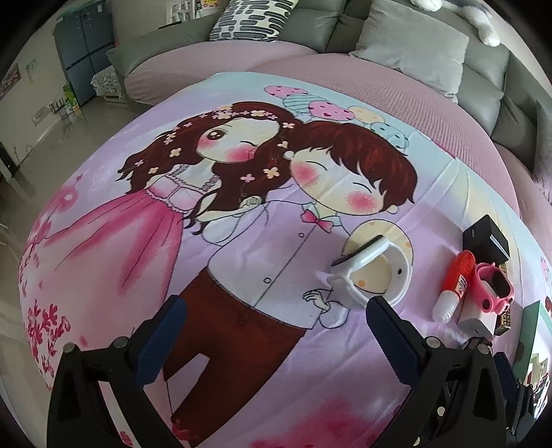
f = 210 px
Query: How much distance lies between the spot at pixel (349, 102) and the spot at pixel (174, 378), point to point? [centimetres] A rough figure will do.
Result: ~39cm
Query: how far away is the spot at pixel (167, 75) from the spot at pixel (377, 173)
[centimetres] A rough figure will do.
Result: About 78cm.
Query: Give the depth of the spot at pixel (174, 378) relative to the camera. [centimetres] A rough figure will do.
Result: I'd say 10cm.
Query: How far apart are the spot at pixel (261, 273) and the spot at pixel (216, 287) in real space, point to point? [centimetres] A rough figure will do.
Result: Roughly 3cm.
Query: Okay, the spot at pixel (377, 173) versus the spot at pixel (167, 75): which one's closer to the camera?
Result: The spot at pixel (377, 173), I think.
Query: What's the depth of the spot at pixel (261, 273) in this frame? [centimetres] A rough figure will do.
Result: Depth: 14cm.
